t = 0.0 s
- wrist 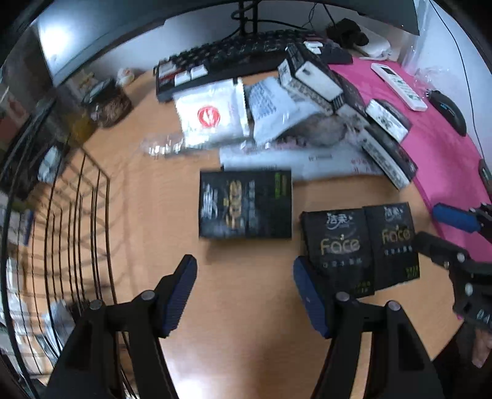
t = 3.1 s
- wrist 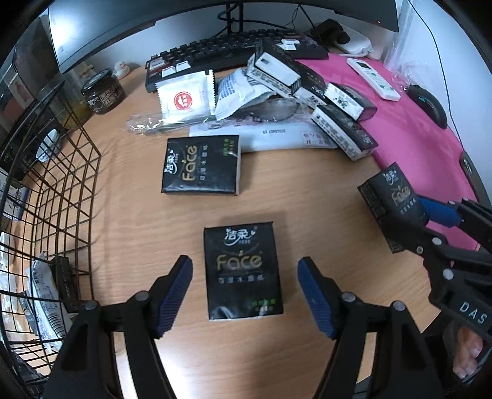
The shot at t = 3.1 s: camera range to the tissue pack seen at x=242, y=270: 0.117 m
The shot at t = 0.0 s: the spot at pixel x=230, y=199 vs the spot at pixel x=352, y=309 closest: the spot at pixel x=352, y=309
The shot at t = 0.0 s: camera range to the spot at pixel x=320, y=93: 0.126 m
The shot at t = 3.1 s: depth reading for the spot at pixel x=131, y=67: 0.263 m
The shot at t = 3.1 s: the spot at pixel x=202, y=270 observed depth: 0.140 m
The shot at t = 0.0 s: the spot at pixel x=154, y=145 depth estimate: 0.183 m
